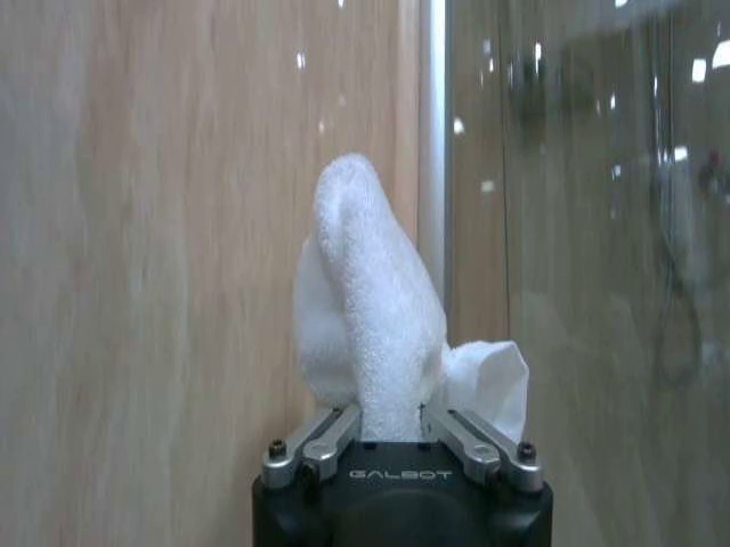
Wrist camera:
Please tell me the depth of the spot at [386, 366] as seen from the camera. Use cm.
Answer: 15.8 cm
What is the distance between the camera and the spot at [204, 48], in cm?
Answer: 25.8 cm
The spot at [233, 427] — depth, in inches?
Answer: 10.8 in
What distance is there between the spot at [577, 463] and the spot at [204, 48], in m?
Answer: 0.490 m
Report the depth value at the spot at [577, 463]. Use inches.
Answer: 17.1 in
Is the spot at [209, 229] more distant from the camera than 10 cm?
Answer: yep
